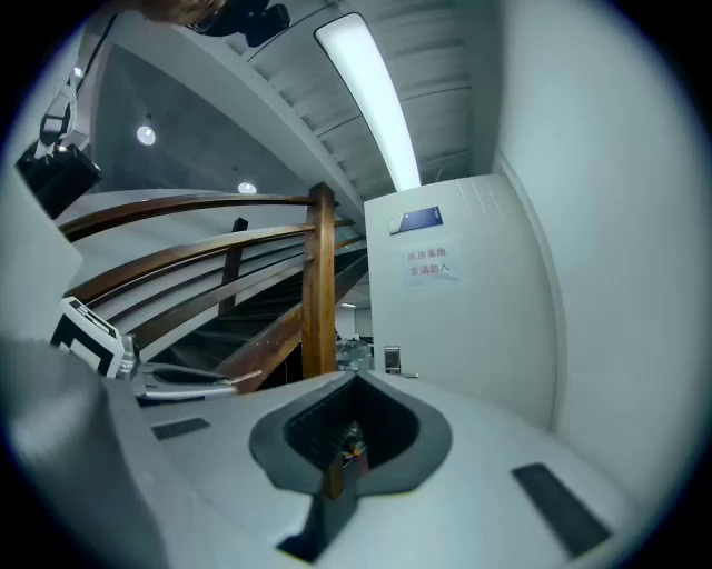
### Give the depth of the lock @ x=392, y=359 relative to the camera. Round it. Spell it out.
seventy-three centimetres

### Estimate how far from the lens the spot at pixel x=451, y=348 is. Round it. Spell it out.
sixty-four centimetres

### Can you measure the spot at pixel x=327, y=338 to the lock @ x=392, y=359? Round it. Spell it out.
thirty-nine centimetres

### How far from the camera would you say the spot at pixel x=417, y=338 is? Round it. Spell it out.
seventy-one centimetres

